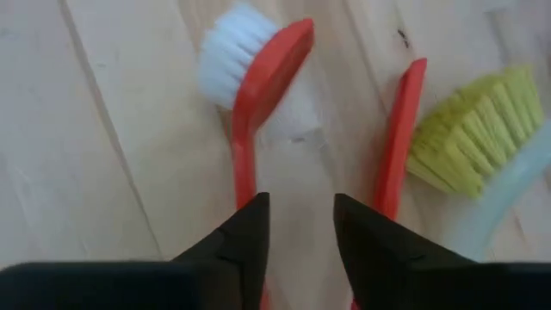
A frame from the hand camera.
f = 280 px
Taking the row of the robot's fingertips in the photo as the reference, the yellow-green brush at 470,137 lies above it.
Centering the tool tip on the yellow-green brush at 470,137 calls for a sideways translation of 7.3 cm right.
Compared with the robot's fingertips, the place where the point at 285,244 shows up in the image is lower.
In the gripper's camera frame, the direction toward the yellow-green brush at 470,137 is up.
